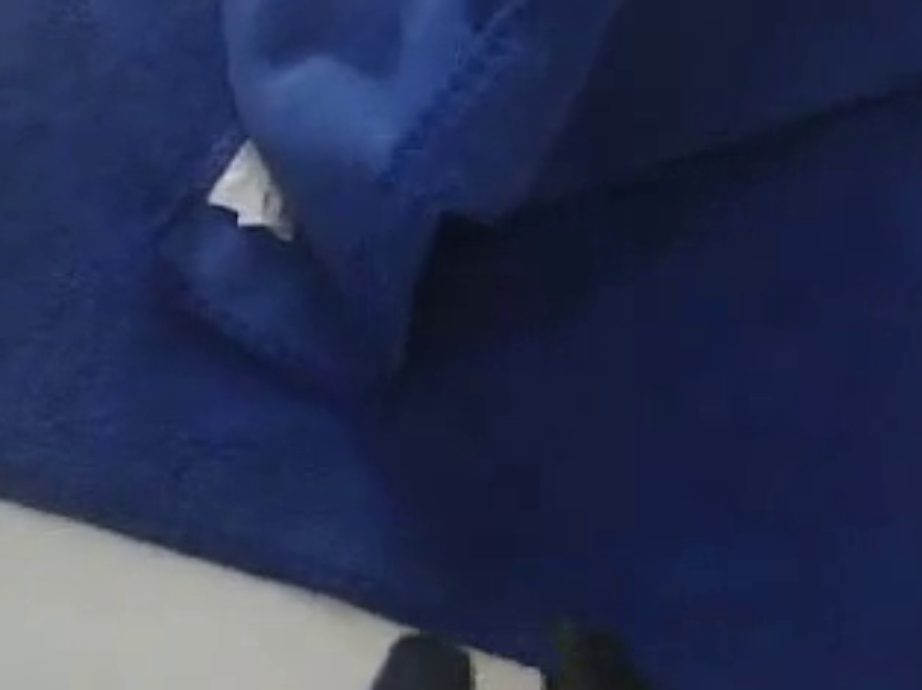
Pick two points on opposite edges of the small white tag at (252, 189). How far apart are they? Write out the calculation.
Actual size ≈ 1.9 cm
Endpoints: (224, 169), (290, 217)
Apparent size = sqrt((290 - 224)^2 + (217 - 169)^2) = 82 px
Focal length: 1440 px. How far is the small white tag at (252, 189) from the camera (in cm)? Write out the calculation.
Depth = focal length * actual size / apparent size = 1440 * 1.9 / 82 = 33.4 cm
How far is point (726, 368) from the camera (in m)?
0.321
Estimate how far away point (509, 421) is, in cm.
30.7
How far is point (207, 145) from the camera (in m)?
0.330
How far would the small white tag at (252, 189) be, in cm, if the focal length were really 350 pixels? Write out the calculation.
Depth = focal length * actual size / apparent size = 350 * 1.9 / 82 = 8.1 cm
